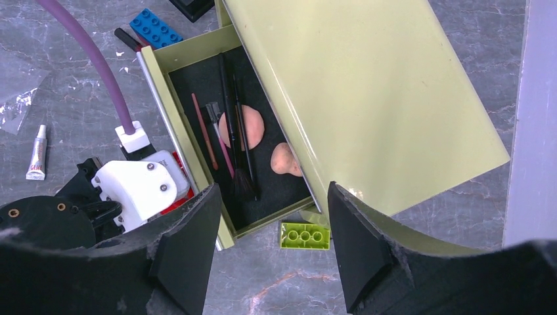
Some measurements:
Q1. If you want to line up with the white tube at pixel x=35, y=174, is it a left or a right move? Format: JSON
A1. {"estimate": "left"}

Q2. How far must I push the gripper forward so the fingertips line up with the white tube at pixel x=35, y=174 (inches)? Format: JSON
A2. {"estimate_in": 5.1}

